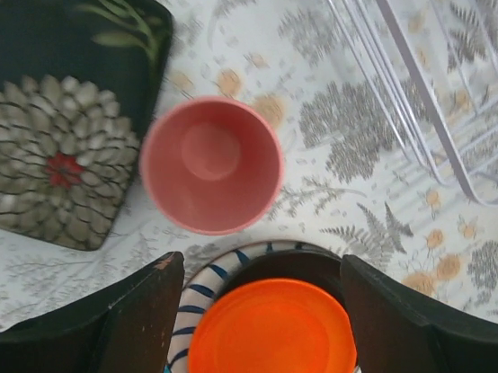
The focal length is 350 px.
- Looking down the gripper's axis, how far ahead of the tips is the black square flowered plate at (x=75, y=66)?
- around 165 millimeters
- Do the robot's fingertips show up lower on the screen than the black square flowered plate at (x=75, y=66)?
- yes
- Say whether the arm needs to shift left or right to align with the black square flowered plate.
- left
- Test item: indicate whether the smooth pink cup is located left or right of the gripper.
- left
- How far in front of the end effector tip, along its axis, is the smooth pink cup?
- around 146 millimeters
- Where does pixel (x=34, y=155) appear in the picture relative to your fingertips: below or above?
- above
